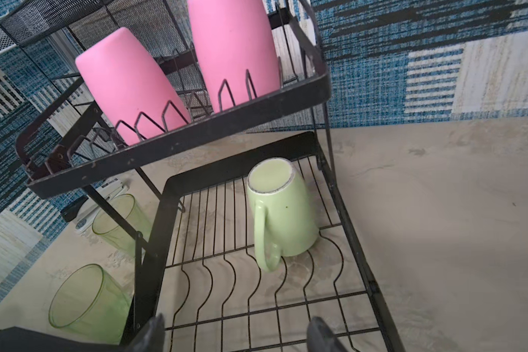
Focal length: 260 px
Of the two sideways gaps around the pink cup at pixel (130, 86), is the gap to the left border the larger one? no
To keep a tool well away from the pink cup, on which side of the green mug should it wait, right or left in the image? right
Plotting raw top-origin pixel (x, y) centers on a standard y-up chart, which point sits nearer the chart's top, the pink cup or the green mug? the green mug
